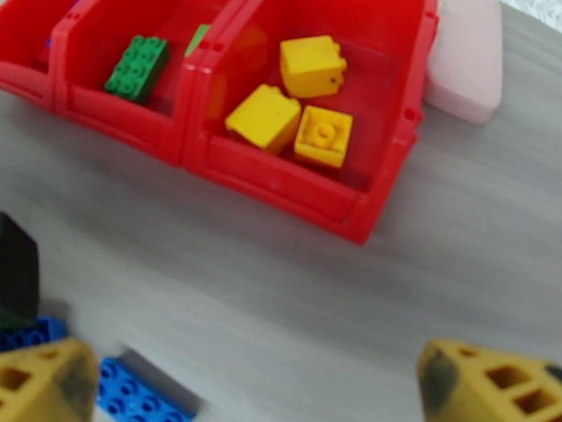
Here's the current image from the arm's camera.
quick one: does the yellow brick located at <269, 115> move right or left to get to the green lego located at <137, 71>?
A) right B) left
B)
gripper needs to line up with the pink case located at <466, 59> — move left or right?
A) left B) right
B)
fingertips short of the yellow brick located at <269, 115> after moving the gripper 0.1 m forward?
A) Yes B) No
A)
